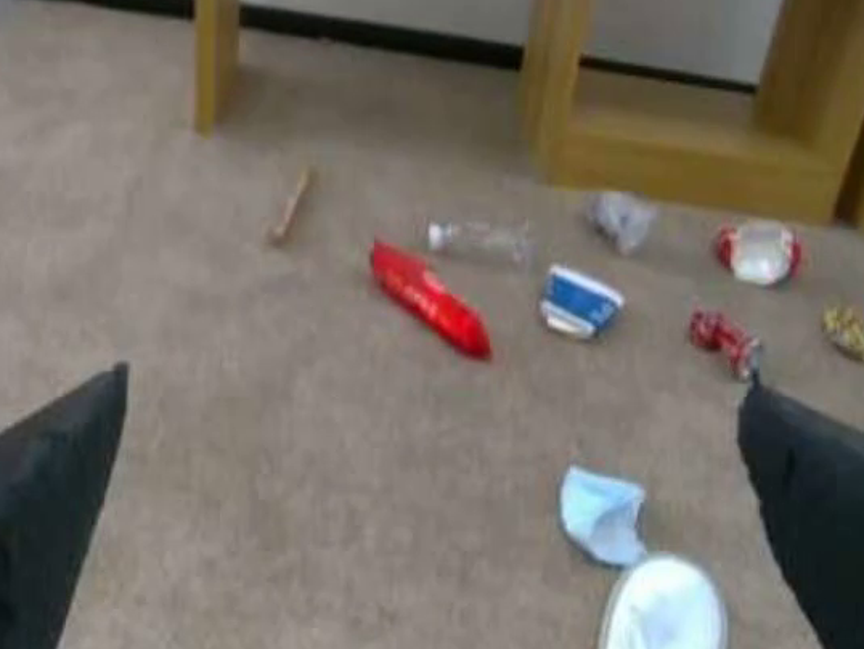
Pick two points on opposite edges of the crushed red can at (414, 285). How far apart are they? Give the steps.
True size ≈ 21.4 cm
Opposite edges: (371, 249), (490, 348)
Size in pixels = √((490 - 371)² + (348 - 249)²) = 155 px
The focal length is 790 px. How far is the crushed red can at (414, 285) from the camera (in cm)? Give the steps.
Depth = focal length · true size / size in pixels = 790 · 21.4 / 155 = 109.1 cm
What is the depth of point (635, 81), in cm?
176.7
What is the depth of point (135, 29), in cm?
188.4
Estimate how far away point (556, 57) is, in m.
1.494
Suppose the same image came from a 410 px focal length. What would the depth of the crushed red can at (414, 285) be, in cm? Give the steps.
Depth = focal length · true size / size in pixels = 410 · 21.4 / 155 = 56.6 cm
